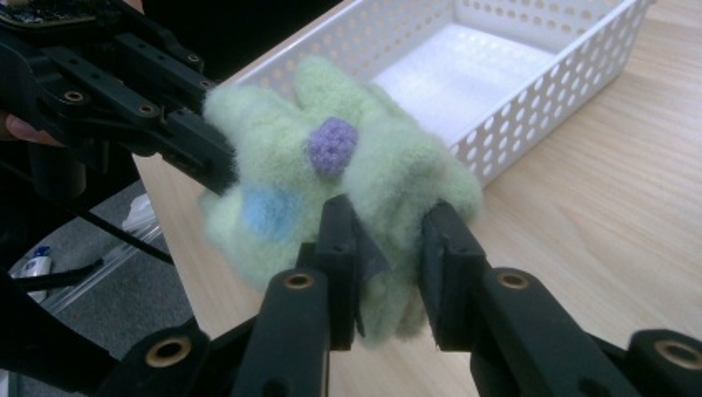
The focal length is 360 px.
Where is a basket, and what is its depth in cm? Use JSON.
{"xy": [490, 66], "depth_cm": 35.0}
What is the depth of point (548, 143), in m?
0.282
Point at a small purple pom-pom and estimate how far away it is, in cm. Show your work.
Position in the image: (331, 141)
Edge pixels: (310, 136), (350, 156)
Size in pixels = √((350 − 310)² + (156 − 136)²) = 45 px
Physical size ≈ 1.2 cm
Depth = focal length × physical size ÷ size in pixels = 360 × 1.2 ÷ 45 = 9.6 cm
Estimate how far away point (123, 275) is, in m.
1.234
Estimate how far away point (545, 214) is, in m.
0.251
